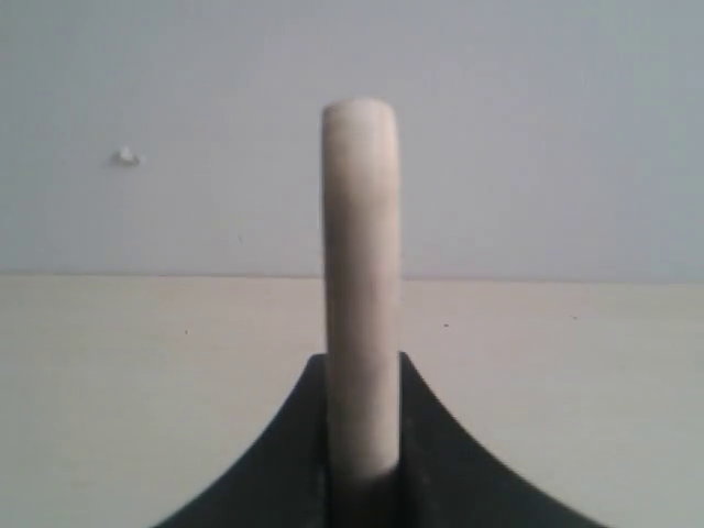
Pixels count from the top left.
The distance from the camera to the paint brush located at (360, 253) is 7.1 centimetres.
Ranking pixel (234, 242) and pixel (487, 408) by depth, the farther comes out as pixel (234, 242).
Looking through the camera, pixel (344, 244) is about 7.1 centimetres away.
Comparing pixel (629, 211) with pixel (692, 474), the object at greater depth is pixel (629, 211).
